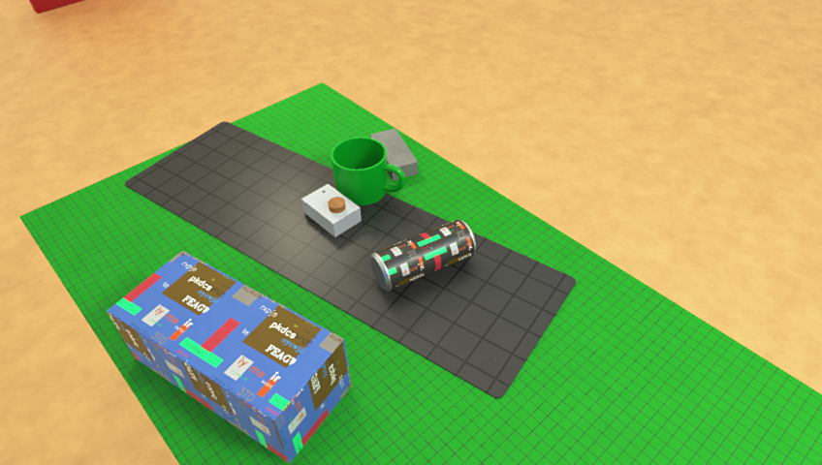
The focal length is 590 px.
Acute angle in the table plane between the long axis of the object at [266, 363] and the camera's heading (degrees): 57 degrees
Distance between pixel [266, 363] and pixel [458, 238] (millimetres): 299 mm
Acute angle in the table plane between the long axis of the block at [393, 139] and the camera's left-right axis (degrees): 68 degrees
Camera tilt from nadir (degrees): 46 degrees
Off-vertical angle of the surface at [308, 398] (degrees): 0 degrees
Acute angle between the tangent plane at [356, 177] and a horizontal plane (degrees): 89 degrees
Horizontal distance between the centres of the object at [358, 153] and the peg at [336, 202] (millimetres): 78 mm
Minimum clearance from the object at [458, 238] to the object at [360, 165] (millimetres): 106 mm
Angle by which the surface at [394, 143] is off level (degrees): 0 degrees
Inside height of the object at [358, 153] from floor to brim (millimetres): 62 mm
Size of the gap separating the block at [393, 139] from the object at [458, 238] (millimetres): 158 mm
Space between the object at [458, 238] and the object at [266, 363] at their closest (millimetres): 125 mm
